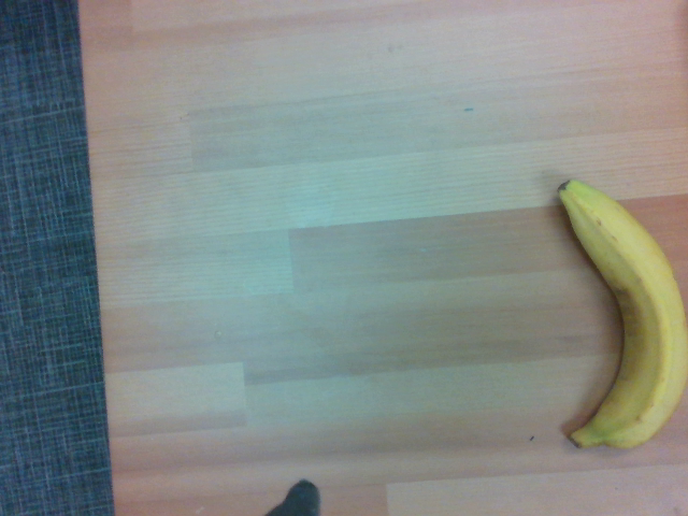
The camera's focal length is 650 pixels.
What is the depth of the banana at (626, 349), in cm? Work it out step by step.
Actual size: about 14.4 cm
Edge pixels: (621, 206), (630, 446)
Apparent size = sqrt((630 - 621)^2 + (446 - 206)^2) = 240 px
Distance = focal length * actual size / apparent size = 650 * 14.4 / 240 = 39.0 cm
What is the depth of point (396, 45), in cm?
43.2
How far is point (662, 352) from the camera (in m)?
0.38
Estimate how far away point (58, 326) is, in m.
0.53
